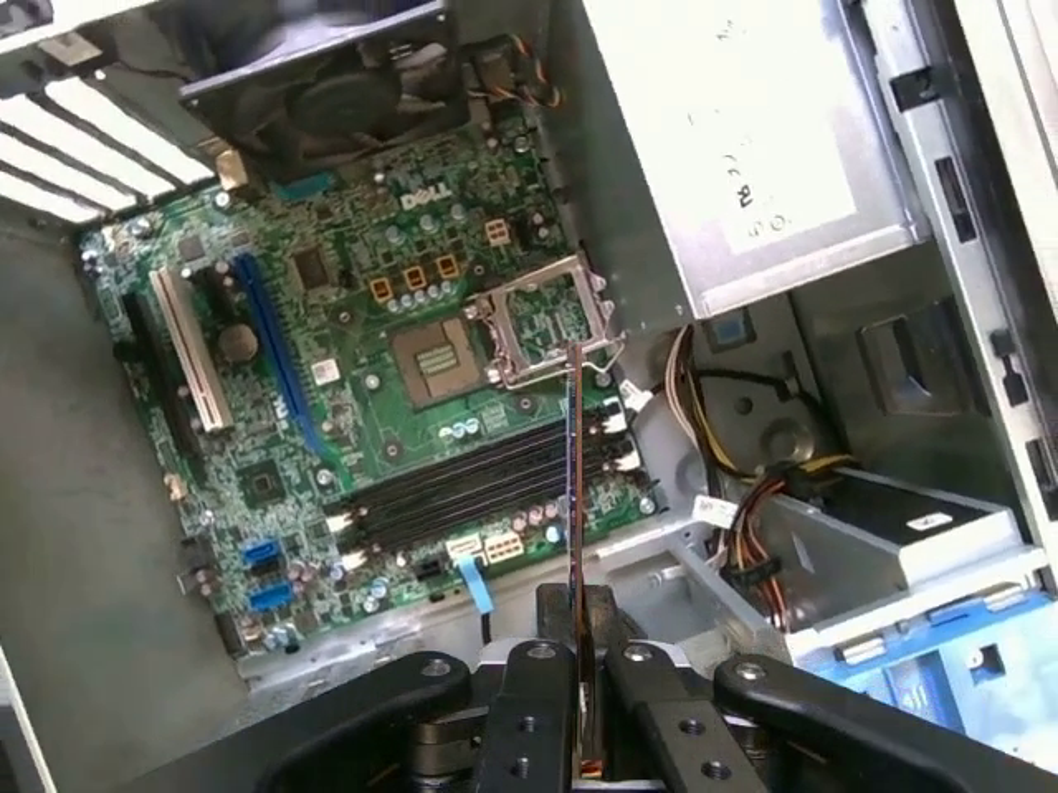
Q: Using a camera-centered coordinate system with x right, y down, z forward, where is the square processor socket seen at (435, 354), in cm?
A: (-5.0, -2.6, 34.5)
